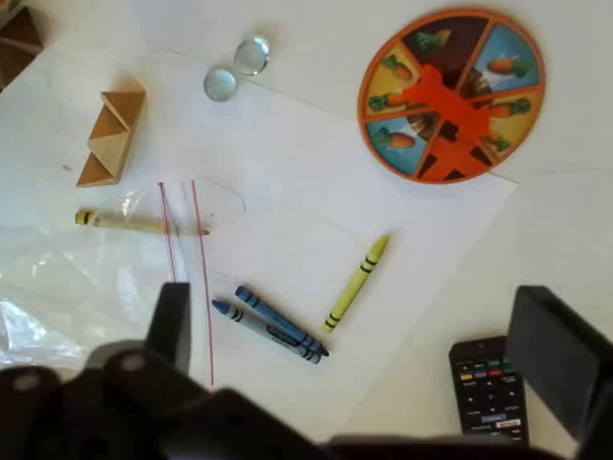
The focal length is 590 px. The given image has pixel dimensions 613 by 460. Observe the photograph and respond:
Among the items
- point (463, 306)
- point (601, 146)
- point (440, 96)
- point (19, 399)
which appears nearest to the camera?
point (19, 399)

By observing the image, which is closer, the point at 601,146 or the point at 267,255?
the point at 601,146

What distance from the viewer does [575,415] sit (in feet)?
0.447

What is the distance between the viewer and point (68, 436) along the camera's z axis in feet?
0.345

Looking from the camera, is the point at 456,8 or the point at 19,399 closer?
the point at 19,399

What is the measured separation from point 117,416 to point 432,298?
12.67 inches

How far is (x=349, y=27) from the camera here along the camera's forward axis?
309 mm

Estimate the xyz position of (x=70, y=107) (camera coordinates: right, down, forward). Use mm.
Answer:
(-134, -70, 327)

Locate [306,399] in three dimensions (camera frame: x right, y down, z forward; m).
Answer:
(-0.001, 0.131, 0.460)

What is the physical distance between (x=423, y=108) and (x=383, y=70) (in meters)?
0.031

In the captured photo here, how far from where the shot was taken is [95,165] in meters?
0.335

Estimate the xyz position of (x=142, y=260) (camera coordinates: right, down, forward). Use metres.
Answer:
(-0.109, 0.020, 0.386)

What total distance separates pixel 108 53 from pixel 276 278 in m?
0.176

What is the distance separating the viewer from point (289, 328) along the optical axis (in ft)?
1.353

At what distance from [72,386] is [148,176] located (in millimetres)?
256

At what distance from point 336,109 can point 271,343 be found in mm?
181

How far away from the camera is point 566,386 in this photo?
13.9 cm

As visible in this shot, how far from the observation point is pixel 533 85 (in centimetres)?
32.8

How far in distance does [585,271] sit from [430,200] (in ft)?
0.373

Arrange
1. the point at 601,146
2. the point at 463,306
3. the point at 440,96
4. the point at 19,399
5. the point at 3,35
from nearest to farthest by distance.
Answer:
the point at 19,399, the point at 3,35, the point at 440,96, the point at 601,146, the point at 463,306

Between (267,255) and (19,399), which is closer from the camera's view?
(19,399)

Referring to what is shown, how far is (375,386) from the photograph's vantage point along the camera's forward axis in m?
0.452

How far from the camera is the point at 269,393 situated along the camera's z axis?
0.456 metres
